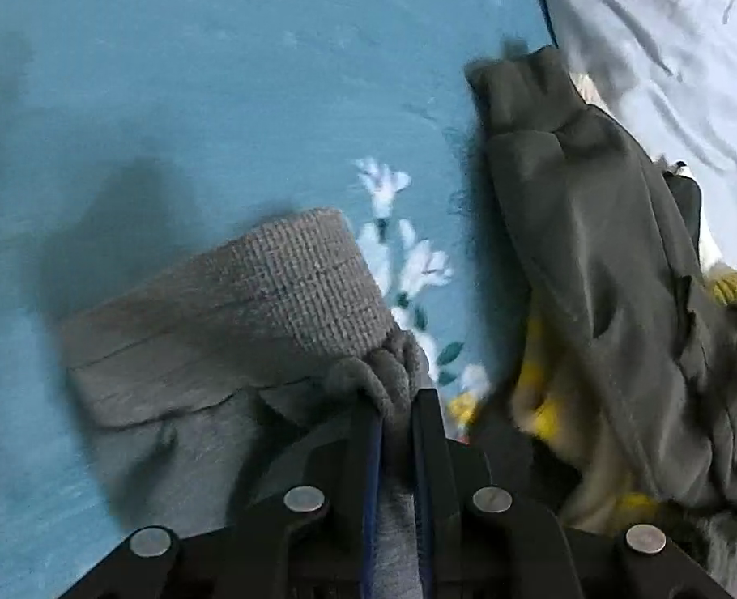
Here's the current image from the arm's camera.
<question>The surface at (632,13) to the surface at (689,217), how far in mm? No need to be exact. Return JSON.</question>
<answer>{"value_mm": 165}</answer>
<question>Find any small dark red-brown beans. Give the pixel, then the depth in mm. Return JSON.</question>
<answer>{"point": null, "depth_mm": null}</answer>
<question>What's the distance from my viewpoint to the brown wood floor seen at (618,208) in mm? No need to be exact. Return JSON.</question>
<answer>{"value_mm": null}</answer>
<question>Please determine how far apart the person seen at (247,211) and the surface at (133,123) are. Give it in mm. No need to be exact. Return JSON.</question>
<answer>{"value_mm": null}</answer>
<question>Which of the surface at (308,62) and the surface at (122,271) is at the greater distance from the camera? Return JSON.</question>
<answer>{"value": "surface at (308,62)"}</answer>
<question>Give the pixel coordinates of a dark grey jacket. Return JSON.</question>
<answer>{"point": [639, 282]}</answer>
